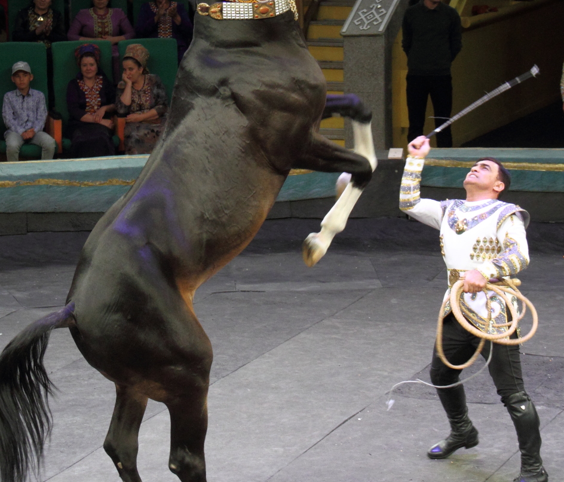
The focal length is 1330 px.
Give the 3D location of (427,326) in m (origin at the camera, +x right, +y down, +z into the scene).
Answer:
(0.85, 0.50, 7.89)

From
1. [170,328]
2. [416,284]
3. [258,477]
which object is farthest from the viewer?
[416,284]

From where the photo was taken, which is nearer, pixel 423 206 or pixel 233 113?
pixel 233 113

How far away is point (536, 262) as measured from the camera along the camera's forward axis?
936 centimetres

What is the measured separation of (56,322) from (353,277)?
4.51 meters

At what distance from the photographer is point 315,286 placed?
348 inches

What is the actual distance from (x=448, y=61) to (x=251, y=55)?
21.8 ft

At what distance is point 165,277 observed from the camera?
15.4 feet

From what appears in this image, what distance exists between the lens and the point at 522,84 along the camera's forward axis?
1482 cm

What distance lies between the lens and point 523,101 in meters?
14.8

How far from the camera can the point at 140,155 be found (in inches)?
409

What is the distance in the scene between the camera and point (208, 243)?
188 inches

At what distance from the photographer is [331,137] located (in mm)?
11553

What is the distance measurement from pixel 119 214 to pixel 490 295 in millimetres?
1779

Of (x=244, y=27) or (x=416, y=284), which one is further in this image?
(x=416, y=284)

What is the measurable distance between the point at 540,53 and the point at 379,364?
918cm

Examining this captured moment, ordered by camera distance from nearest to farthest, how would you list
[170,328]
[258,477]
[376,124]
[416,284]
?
[170,328]
[258,477]
[416,284]
[376,124]

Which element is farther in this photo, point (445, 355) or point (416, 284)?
point (416, 284)

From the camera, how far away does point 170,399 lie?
4.80 m

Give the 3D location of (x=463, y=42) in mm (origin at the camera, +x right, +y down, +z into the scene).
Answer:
(1758, -1922, 12981)

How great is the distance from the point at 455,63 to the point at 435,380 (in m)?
7.42

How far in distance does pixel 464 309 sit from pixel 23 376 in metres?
1.97

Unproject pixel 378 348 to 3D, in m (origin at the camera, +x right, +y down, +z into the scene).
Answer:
(0.53, 0.60, 7.49)
